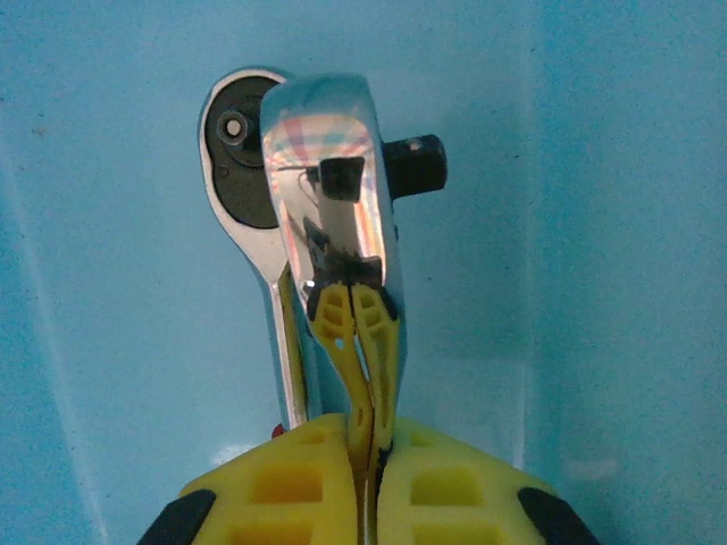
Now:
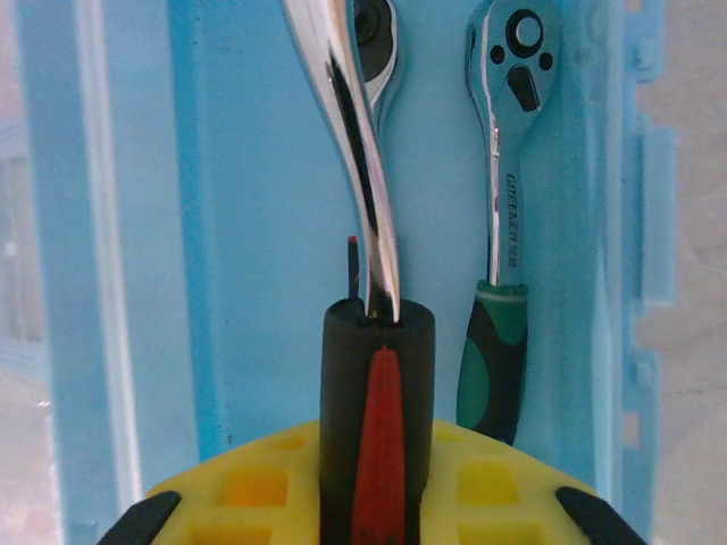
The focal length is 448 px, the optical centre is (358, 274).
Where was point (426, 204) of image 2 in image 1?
hidden
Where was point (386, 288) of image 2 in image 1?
moved
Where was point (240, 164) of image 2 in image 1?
[87, 308]
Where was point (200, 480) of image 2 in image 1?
on the gripper
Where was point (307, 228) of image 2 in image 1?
[193, 399]
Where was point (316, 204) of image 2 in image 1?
[201, 370]
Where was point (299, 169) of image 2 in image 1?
[171, 323]
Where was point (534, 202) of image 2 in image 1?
[498, 387]
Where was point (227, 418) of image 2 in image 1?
out of view
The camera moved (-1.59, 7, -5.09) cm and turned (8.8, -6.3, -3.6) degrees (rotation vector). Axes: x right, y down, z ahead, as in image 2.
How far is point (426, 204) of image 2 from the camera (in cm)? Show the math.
Same point in image 1: hidden, so can't triangulate
Depth by eye ≈ 16.1 cm
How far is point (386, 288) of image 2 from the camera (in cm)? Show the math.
Same point in image 1: it moved, so can't triangulate
Depth by eye ≈ 6.0 cm
